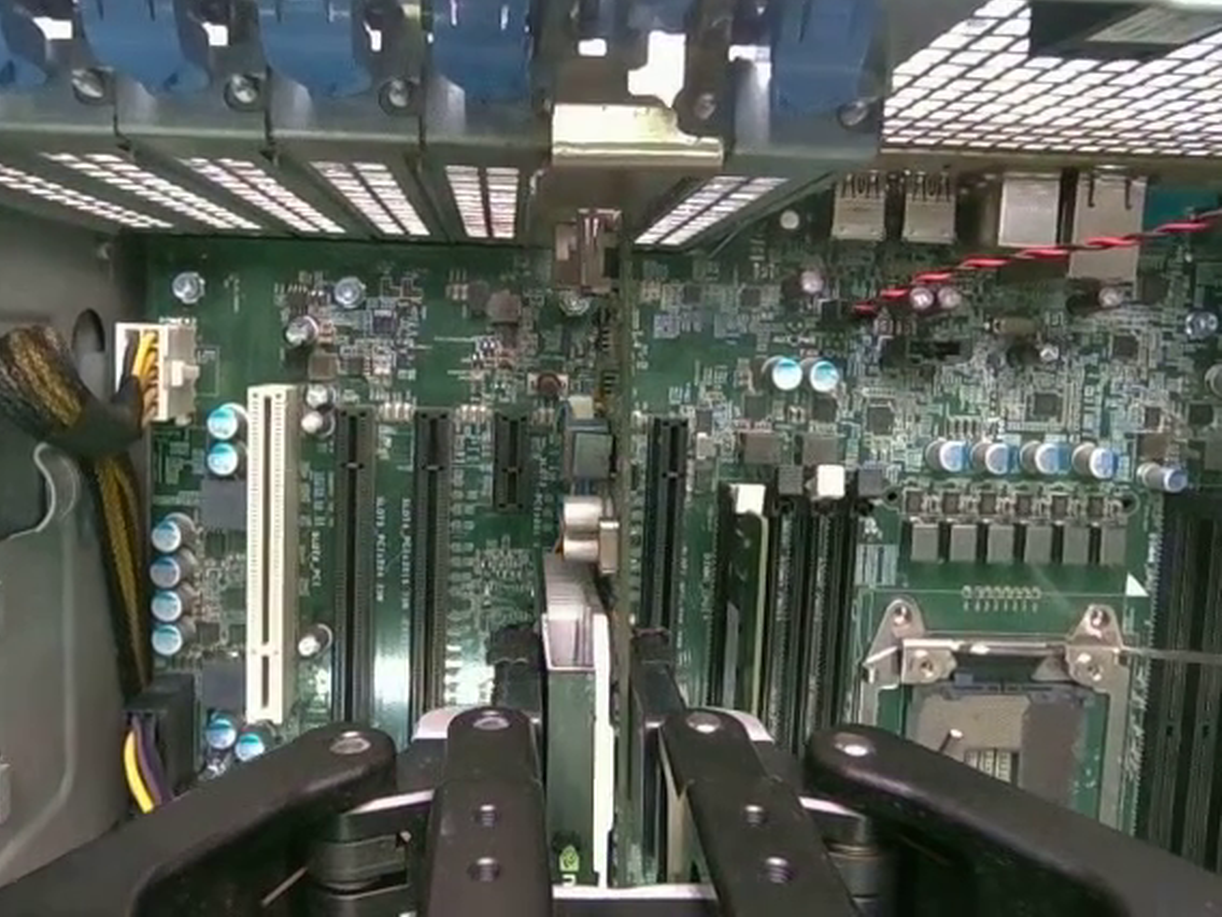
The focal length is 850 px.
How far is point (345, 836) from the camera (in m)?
0.094
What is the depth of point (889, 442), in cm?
22.5
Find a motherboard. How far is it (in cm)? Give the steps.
Pixel: (885, 513)
Endpoints: (153, 464), (1164, 521)
Size in the image = sqrt((1164 - 153)^2 + (521 - 464)^2) = 1013 px
Actual size ≈ 27.2 cm
Depth = focal length * actual size / size in the image = 850 * 27.2 / 1013 = 22.8 cm
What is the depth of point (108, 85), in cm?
10.9
